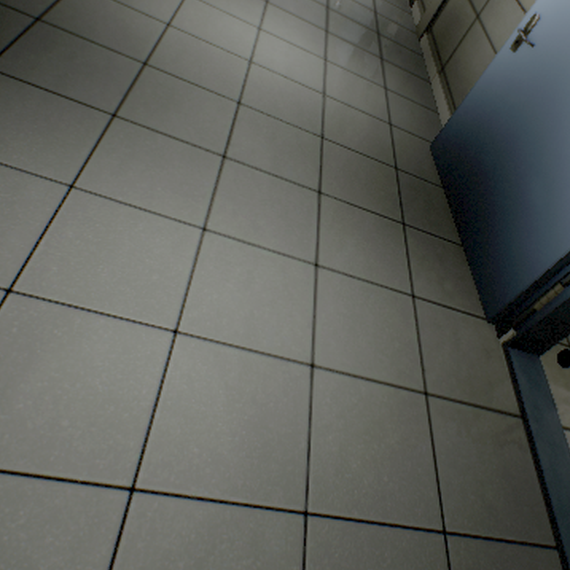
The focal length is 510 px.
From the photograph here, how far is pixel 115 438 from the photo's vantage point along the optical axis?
1.56 m

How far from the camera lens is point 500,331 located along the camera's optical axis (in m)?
2.41

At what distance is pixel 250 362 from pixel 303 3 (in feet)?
11.0

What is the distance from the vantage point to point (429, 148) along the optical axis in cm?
334

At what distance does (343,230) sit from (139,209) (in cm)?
93

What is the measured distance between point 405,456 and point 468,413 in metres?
0.40

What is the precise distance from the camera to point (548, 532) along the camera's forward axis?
1.88m

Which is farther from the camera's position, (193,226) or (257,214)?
(257,214)

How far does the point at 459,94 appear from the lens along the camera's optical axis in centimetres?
356

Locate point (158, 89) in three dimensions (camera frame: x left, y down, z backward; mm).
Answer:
(615, -980, -2567)

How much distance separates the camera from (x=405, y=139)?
3.28 meters

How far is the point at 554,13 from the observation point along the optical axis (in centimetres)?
233

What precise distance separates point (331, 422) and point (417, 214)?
144 cm

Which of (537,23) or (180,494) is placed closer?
(180,494)

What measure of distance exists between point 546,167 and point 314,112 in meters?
1.43

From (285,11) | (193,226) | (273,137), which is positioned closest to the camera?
(193,226)

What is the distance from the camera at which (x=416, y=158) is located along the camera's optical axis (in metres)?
3.18

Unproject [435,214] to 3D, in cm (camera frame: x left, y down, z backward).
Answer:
(-89, -42, -287)

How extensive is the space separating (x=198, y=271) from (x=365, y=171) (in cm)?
131

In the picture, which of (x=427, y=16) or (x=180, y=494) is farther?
(x=427, y=16)

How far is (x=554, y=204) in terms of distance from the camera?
212 cm

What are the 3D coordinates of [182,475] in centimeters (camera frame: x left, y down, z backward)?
(27, 52, -156)

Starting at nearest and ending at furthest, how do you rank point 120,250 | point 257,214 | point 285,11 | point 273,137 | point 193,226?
point 120,250 < point 193,226 < point 257,214 < point 273,137 < point 285,11
